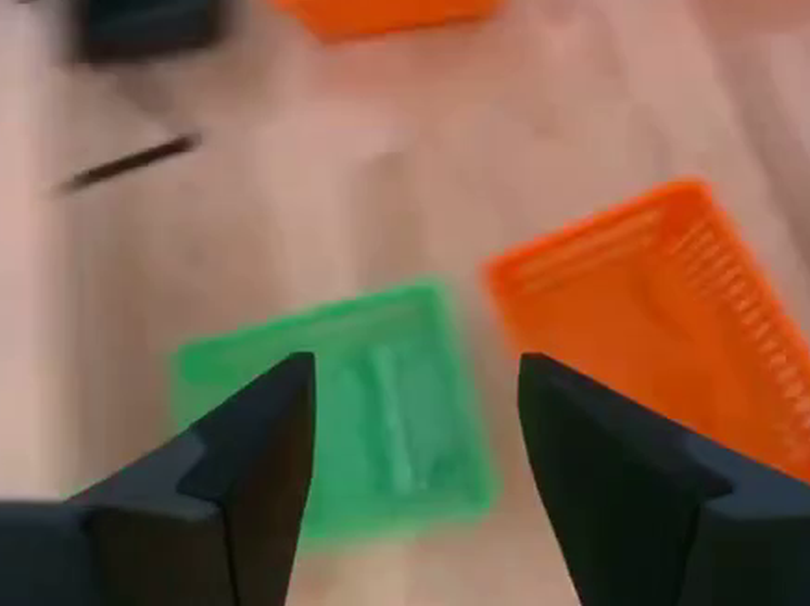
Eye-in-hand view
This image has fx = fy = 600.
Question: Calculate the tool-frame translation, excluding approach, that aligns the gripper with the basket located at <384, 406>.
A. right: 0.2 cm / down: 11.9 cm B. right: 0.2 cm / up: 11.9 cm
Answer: A

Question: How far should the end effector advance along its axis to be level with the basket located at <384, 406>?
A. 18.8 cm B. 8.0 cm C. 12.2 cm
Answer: A

